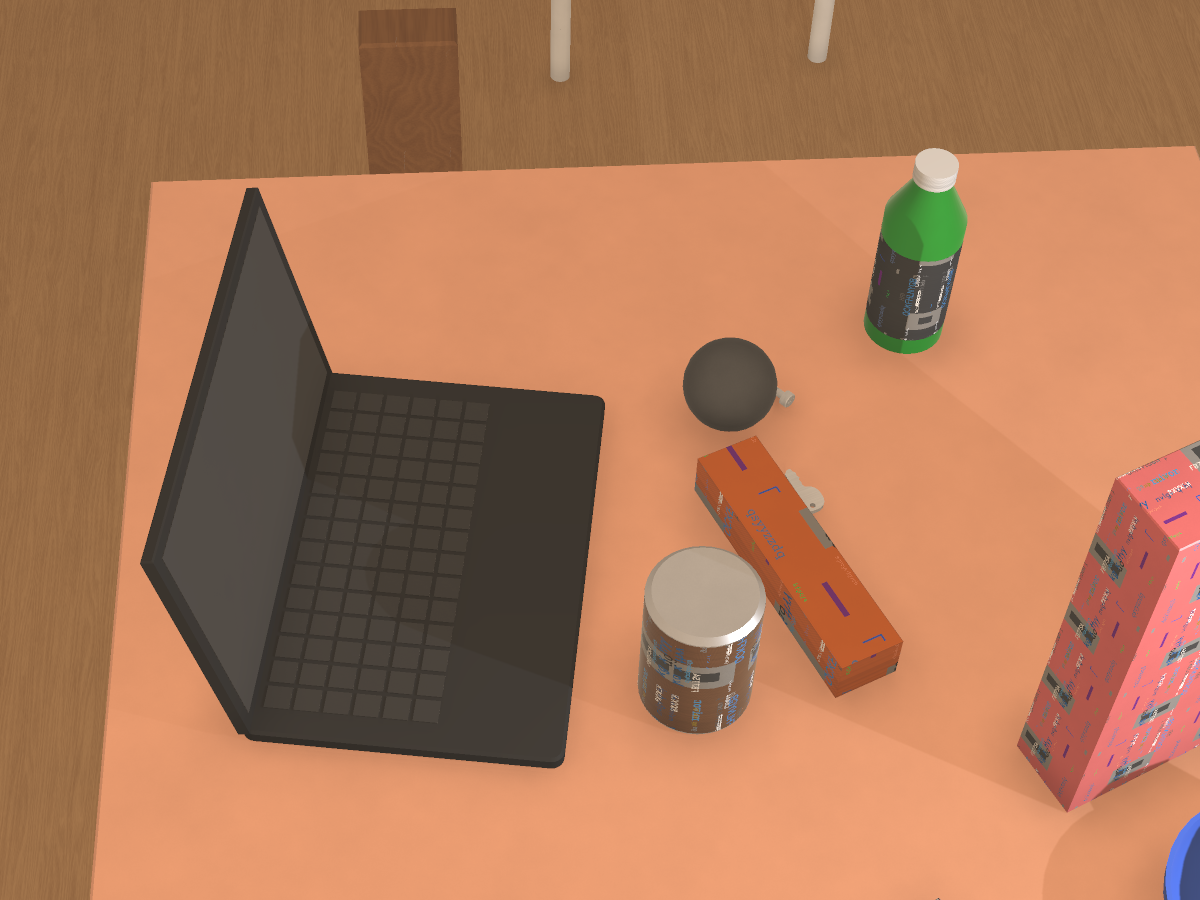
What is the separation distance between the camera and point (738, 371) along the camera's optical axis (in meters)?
1.401

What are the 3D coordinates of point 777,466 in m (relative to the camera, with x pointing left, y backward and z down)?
(-0.121, -1.384, 0.011)

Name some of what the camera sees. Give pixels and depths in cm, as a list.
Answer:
- key [806,492]: 141.3 cm
- box [798,566]: 133.3 cm

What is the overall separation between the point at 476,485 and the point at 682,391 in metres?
0.176

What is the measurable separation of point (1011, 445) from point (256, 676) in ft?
1.825

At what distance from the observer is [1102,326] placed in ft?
4.995

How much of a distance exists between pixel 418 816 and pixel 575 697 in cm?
13.0

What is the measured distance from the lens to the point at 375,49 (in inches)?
99.03

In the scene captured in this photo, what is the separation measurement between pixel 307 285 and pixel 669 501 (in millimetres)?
334

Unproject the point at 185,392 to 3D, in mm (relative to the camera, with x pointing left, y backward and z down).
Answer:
(298, -1459, -41)

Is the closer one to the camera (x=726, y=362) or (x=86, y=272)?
(x=726, y=362)

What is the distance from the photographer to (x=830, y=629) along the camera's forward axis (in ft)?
4.274

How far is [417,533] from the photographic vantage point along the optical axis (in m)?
1.371

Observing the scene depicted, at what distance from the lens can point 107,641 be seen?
231.8 centimetres

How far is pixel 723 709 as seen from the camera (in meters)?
1.273

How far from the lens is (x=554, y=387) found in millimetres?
1471

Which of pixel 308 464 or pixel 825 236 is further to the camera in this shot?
pixel 825 236

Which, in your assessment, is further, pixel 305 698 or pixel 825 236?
pixel 825 236
